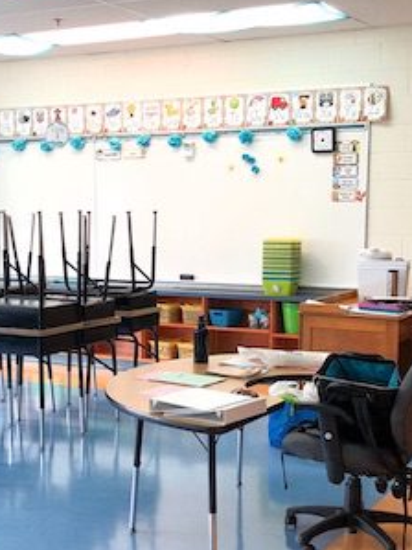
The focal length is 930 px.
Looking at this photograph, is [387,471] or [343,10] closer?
[387,471]

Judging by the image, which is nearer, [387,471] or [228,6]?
[387,471]

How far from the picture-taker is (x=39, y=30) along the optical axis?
23.7ft

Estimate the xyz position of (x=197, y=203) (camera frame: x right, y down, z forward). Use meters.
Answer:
(-0.08, -0.62, 8.18)

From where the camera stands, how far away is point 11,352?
5.53m

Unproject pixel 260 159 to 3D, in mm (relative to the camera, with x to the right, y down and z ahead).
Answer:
(445, -953, 7885)

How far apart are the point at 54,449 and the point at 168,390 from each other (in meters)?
1.98

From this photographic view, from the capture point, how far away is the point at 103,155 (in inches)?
336

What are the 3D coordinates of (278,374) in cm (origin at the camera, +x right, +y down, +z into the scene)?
(32, 44, 411)

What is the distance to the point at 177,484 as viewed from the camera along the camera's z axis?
4826 mm

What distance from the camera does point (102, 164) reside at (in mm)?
8560

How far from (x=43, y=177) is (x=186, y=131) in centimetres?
158

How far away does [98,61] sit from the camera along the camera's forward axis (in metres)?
8.50

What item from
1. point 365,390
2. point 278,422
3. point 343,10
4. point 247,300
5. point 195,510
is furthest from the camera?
point 247,300

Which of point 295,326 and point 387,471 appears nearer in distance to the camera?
point 387,471

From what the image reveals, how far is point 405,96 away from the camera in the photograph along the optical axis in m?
7.29

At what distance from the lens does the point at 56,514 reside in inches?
169

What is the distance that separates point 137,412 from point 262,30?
4.68m

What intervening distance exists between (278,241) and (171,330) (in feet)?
4.44

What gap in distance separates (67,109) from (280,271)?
105 inches

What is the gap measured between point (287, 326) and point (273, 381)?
333 cm

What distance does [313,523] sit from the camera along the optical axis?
13.9 feet

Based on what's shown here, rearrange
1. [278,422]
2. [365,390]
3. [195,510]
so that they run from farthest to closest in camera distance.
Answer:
[278,422] → [195,510] → [365,390]
